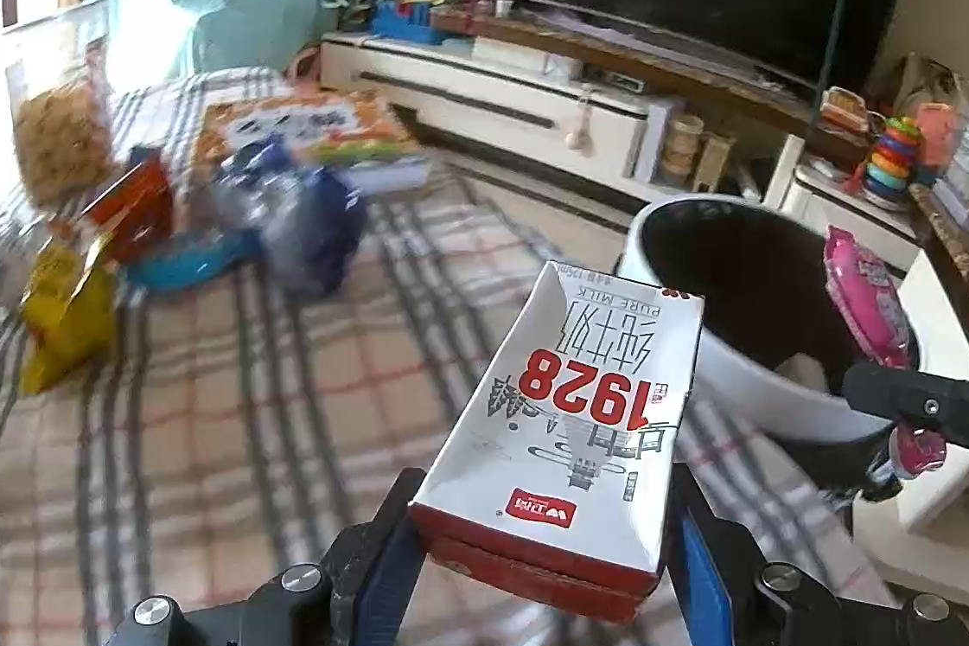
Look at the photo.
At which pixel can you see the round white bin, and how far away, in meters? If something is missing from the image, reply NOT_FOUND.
(748, 379), 0.226 meters
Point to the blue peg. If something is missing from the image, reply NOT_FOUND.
NOT_FOUND
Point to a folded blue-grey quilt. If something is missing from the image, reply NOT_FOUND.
NOT_FOUND
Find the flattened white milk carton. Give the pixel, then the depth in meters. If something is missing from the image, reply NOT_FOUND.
(566, 431), 0.111 meters
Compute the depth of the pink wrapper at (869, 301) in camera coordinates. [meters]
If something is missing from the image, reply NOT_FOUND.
0.172
